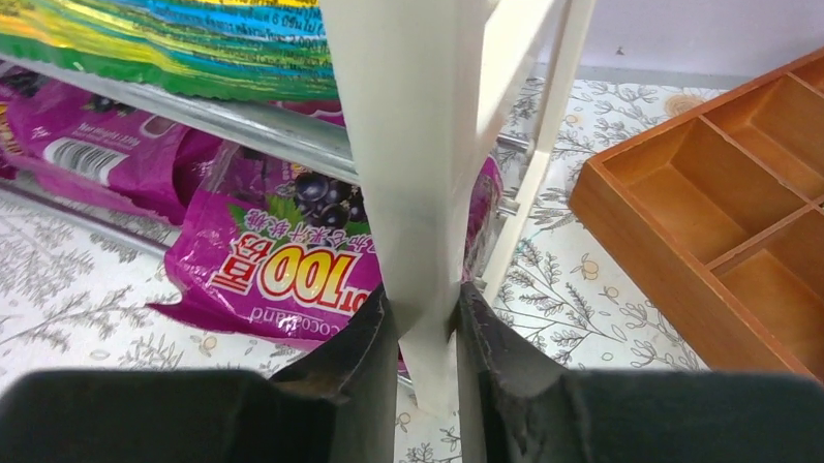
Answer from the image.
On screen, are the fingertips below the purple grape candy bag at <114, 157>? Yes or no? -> yes
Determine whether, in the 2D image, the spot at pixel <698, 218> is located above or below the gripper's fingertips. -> above
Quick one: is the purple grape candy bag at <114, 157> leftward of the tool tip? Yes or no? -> yes
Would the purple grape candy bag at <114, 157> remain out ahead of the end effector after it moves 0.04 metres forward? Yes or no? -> yes
